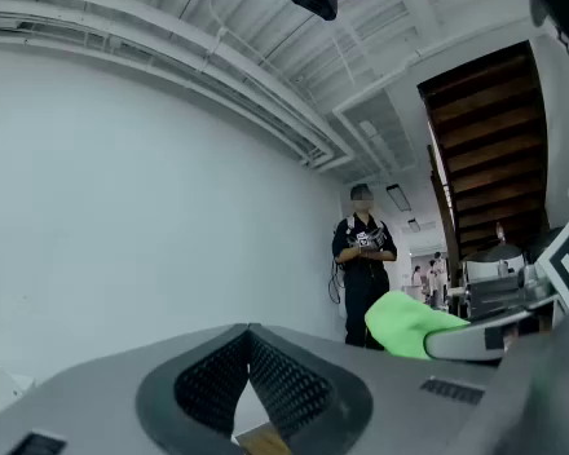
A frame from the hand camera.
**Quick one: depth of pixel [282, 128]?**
Estimated at 74.6 inches.

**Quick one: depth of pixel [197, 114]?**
Estimated at 51.0 inches.

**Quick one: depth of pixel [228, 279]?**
Estimated at 47.1 inches.

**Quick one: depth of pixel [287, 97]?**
Estimated at 54.3 inches.

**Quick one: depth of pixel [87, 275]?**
Estimated at 23.8 inches.

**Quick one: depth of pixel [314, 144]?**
Estimated at 77.3 inches.

